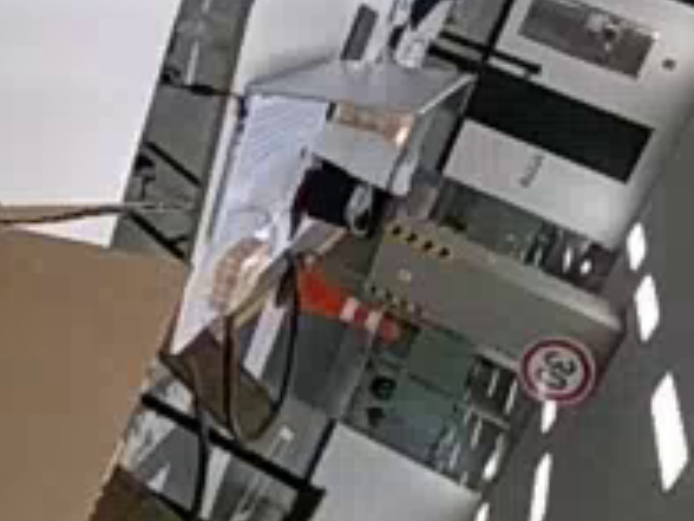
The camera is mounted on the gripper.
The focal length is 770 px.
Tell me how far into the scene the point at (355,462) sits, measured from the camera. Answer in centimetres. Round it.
1118 cm.
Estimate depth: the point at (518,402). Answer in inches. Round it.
438 in.
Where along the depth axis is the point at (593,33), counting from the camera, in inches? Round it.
387 in.
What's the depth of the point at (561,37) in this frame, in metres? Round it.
9.96 m.
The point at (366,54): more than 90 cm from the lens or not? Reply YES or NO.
YES.
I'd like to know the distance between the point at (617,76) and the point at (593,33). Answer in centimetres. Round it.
62 cm.
